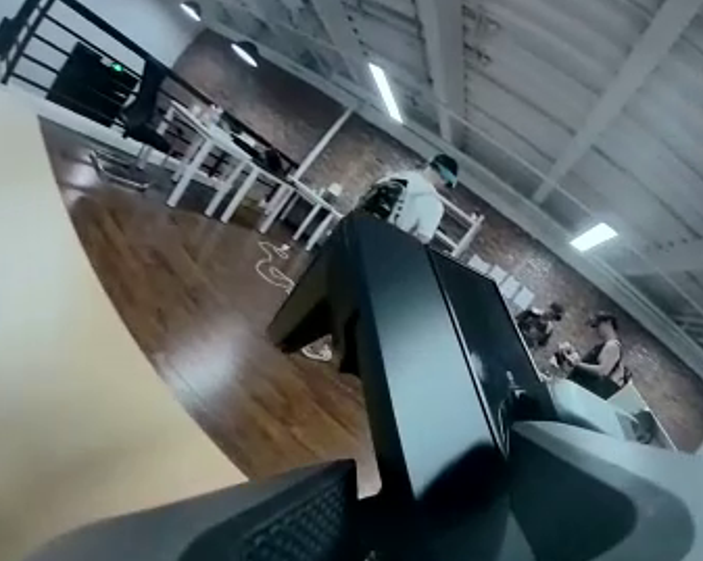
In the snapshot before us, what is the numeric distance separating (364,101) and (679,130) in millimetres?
4747

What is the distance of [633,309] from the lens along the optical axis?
363.4 centimetres

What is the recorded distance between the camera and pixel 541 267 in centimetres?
422.6

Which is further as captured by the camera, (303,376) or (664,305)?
(664,305)

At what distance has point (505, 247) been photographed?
440.7cm

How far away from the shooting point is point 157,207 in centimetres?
256.7

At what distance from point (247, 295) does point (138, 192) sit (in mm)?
1365

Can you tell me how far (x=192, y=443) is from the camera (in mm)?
272

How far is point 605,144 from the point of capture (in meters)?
2.195

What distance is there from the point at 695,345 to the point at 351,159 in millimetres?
6429

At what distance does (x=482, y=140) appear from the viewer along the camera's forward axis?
4.013 metres

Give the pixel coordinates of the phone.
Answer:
(445,438)

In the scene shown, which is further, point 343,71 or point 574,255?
point 343,71

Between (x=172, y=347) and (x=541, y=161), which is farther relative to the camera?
(x=541, y=161)

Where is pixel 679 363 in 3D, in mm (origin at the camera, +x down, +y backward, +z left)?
(1445, -3292, -5177)

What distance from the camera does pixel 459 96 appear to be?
11.012 ft

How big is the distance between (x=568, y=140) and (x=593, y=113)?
106.0 centimetres

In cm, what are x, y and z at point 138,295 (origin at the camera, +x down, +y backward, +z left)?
(7.7, -156.0, 110.4)
